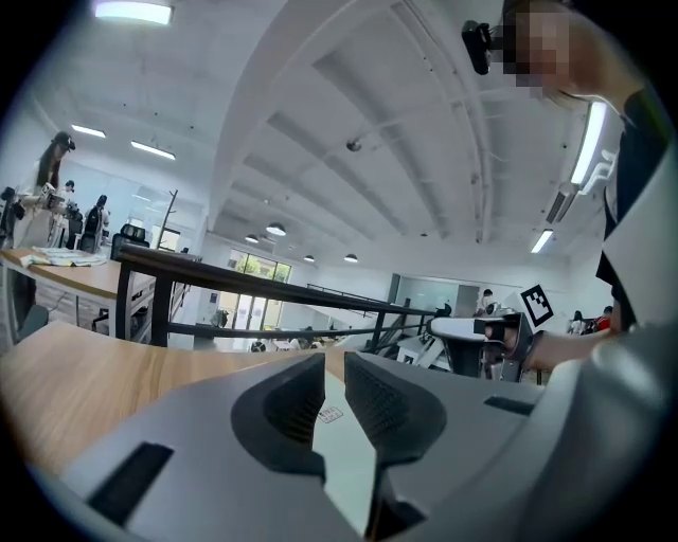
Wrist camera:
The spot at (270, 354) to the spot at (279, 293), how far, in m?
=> About 0.25 metres, straight-line.
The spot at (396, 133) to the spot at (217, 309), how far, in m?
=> About 8.88 metres, straight-line.
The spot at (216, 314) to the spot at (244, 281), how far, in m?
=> About 8.06 metres, straight-line.
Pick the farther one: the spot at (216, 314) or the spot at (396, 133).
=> The spot at (216, 314).
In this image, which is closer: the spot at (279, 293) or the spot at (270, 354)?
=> The spot at (270, 354), it seems.
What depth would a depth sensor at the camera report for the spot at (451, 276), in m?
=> Depth: 4.86 metres.
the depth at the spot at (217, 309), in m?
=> Looks like 6.43 metres.
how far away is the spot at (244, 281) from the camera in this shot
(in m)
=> It's 0.57 metres away.
